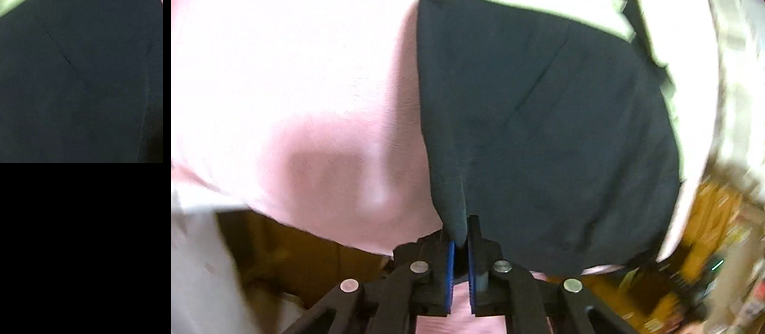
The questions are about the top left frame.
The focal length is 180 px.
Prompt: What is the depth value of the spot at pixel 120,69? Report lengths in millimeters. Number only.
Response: 181

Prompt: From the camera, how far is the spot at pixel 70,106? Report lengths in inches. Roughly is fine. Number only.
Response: 8

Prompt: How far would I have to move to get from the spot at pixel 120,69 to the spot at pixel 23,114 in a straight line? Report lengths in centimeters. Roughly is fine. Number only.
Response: 13

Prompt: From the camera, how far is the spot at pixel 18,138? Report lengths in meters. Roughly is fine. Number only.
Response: 0.21

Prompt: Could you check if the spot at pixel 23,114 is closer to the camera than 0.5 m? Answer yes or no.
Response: yes

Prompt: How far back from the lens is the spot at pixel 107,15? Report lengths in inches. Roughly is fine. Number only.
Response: 8

